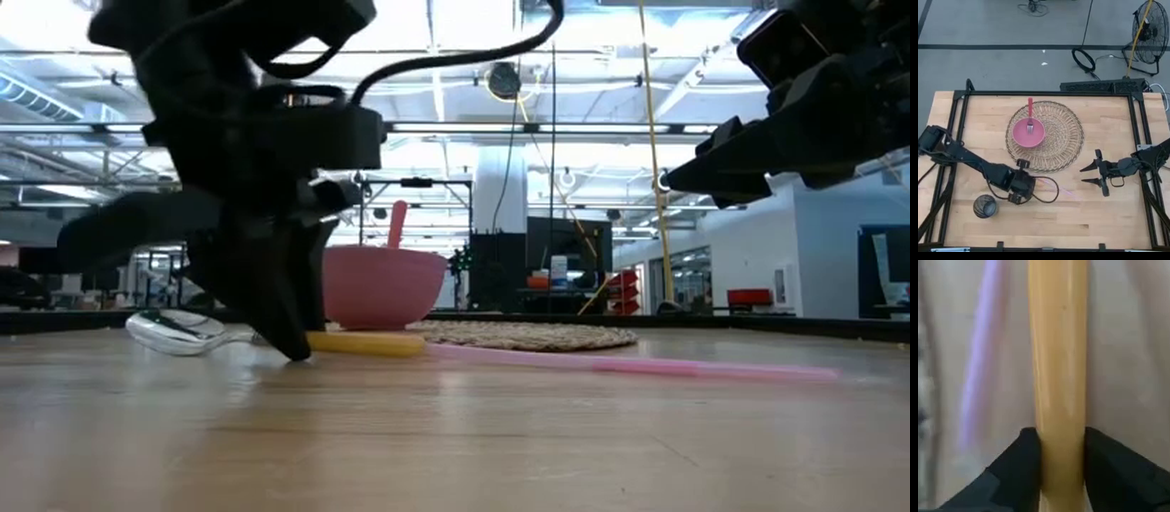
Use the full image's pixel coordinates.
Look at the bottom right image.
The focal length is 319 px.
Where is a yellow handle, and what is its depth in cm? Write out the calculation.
Position in the image: (1056, 331)
Endpoints: (1035, 391), (1086, 391)
Span in pixels = 1086 - 1035 = 51 px
True span: about 1.4 cm
Distance from the camera = focal length * true span / span in pixels = 319 * 1.4 / 51 = 8.8 cm
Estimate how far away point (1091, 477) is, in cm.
9.4
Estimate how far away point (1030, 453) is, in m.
0.084
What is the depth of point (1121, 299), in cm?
9.3
